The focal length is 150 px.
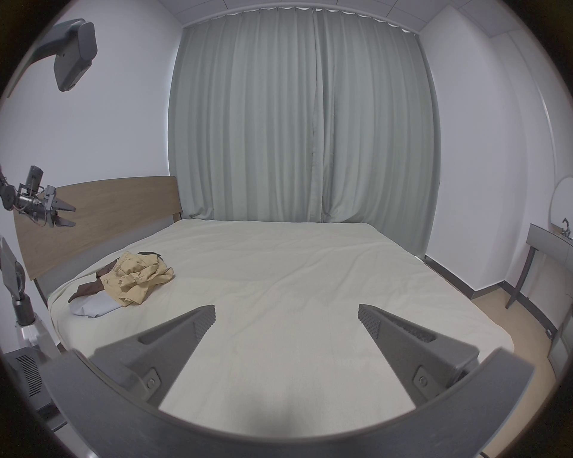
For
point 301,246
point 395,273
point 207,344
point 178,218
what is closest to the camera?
point 207,344

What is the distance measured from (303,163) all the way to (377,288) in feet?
3.87

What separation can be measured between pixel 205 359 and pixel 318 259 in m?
0.62

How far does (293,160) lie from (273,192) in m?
0.34

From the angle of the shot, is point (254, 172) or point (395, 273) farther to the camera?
point (254, 172)

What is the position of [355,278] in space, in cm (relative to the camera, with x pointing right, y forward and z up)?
(28.9, 59.0, -20.1)

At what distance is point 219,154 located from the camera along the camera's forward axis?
1.33m

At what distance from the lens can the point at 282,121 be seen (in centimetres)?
120.9

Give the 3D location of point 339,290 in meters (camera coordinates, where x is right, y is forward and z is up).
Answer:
(0.195, 0.522, -0.222)

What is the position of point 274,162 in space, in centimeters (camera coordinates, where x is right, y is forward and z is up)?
(-10.1, 132.8, 60.6)

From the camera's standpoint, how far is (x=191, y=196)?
4.670 feet

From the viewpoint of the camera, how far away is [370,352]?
0.925 feet

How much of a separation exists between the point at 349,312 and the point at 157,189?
1.67 meters

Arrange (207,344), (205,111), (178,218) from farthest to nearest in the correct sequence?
1. (178,218)
2. (205,111)
3. (207,344)

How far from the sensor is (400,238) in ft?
4.63

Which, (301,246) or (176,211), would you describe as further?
(176,211)

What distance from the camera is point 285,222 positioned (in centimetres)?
151.8

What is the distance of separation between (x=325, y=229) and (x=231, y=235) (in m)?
0.73

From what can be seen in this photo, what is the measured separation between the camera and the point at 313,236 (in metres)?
1.09

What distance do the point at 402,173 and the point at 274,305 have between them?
1583mm

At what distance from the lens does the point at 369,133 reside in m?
1.15

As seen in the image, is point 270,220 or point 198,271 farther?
point 270,220

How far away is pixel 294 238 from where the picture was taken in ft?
3.38
